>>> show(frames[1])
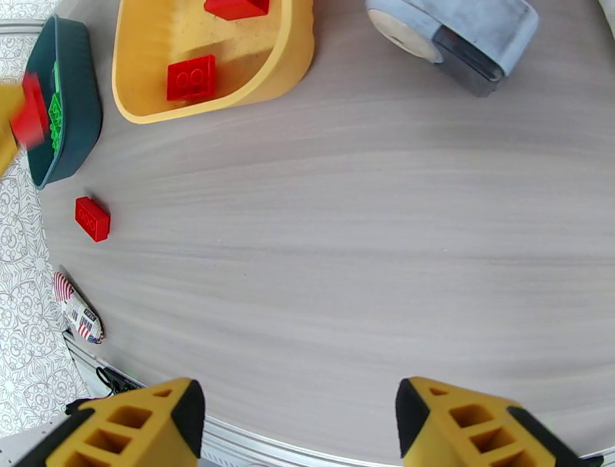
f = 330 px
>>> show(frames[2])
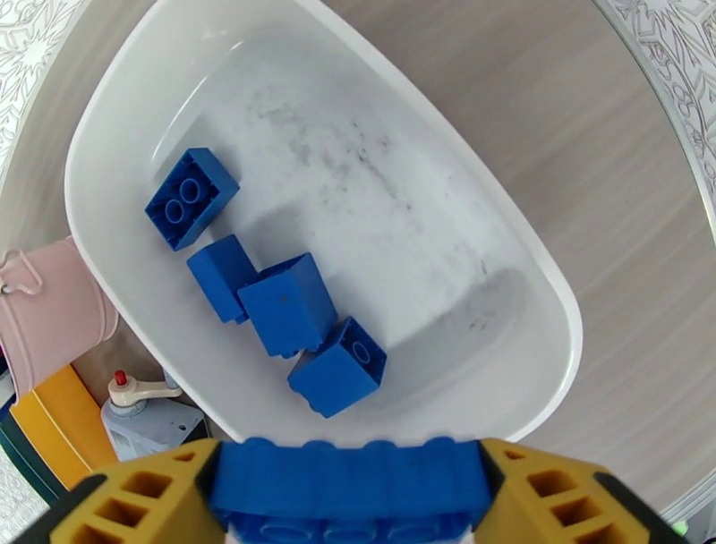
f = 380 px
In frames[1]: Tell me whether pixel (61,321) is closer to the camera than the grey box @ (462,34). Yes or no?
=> No.
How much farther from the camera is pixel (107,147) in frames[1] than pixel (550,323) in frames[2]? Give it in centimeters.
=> 17.1 cm.
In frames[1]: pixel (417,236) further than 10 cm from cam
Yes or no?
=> Yes.
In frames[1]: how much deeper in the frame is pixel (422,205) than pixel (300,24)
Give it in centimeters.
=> 4.6 cm.
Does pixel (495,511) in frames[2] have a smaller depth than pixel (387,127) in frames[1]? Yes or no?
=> Yes.
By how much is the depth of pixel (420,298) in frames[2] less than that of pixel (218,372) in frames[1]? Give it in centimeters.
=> 13.1 cm.
